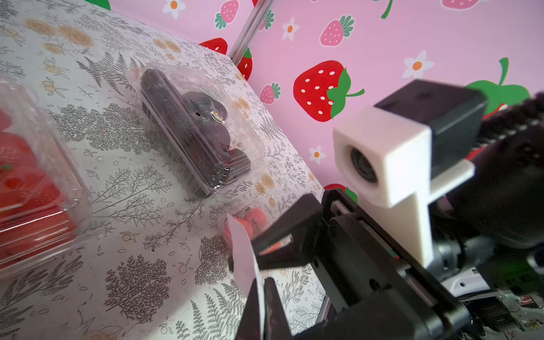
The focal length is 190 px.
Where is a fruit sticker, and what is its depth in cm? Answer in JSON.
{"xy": [322, 86], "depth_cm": 60.8}
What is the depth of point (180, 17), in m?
0.531
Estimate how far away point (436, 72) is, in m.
0.457
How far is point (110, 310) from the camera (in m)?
0.173
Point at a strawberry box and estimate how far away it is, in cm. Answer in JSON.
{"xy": [44, 200], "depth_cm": 16.0}
